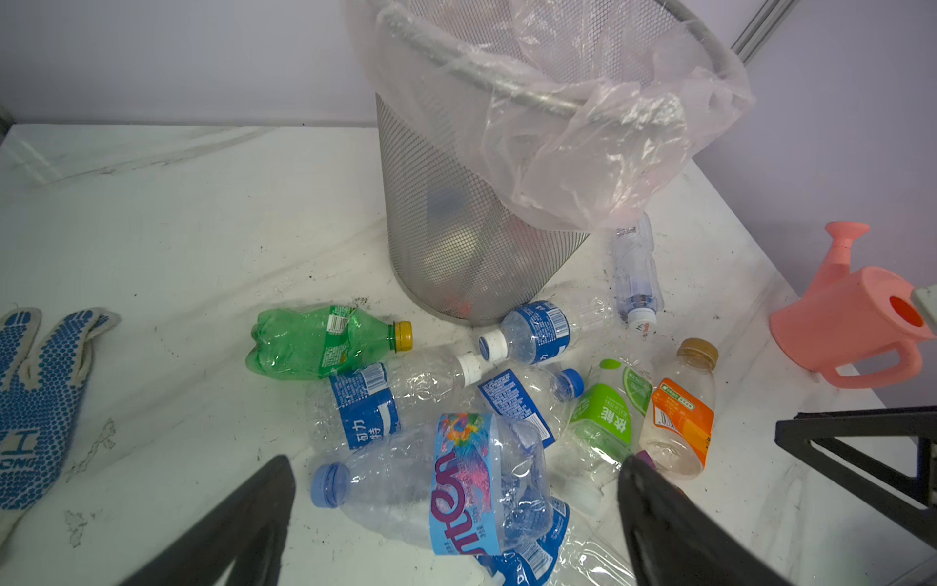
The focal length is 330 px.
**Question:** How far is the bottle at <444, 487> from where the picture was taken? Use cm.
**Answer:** About 24.1 cm

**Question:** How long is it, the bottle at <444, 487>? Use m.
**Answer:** About 0.192 m

